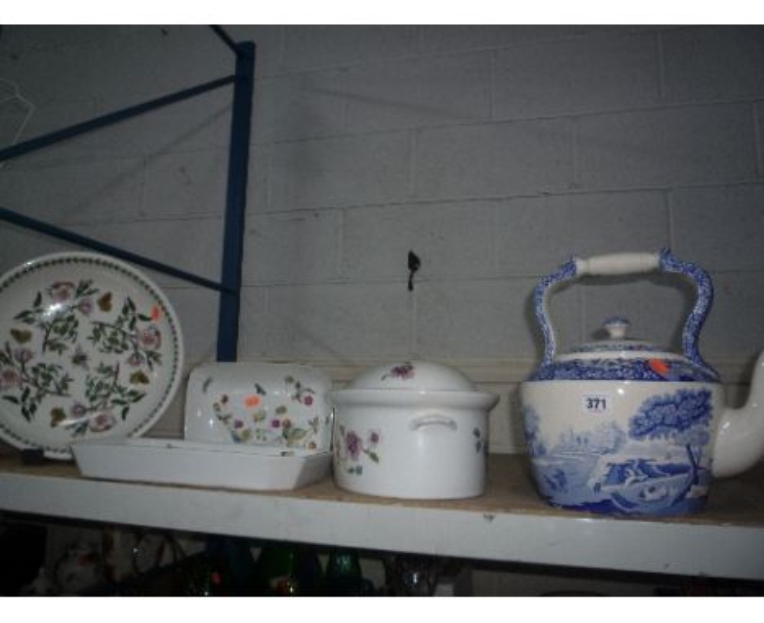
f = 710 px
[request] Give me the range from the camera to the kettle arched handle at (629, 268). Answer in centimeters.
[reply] roughly 100.2 cm
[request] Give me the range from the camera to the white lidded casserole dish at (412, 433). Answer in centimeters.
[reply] roughly 96.1 cm
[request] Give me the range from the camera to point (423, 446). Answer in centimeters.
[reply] roughly 96.0 cm
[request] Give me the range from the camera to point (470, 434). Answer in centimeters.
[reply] roughly 98.7 cm
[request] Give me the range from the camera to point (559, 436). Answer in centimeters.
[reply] roughly 90.5 cm
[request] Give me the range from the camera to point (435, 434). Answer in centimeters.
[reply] roughly 96.3 cm
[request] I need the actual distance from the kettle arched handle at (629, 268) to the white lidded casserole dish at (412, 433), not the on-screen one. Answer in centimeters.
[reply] roughly 38.3 cm
